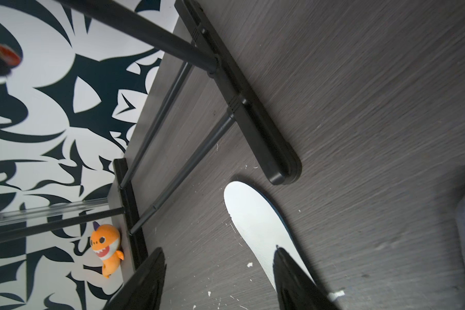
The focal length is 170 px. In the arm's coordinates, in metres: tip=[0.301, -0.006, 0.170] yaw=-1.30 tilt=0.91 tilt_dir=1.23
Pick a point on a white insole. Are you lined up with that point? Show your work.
White insole: at (259, 225)
Spot straight below the gripper: (320, 205)
Error right in the picture ≈ -0.077 m
Error up in the picture ≈ -0.041 m
Picture right, in the arm's axes = (cos(yaw), sin(yaw)) = (cos(-1.30), sin(-1.30)) = (0.267, -0.964)
Picture up, in the arm's axes = (-sin(yaw), cos(yaw)) = (0.964, 0.267)
Move = error right · picture right + error up · picture up = -0.077 · (0.267, -0.964) + (-0.041) · (0.964, 0.267) = (-0.060, 0.063) m
Goal = tip + move = (0.301, -0.006) + (-0.060, 0.063) = (0.241, 0.057) m
Length of the move = √((-0.060)² + 0.063²) = 0.087 m
Lined up (within 0.02 m)? 0.087 ≥ 0.02, so no
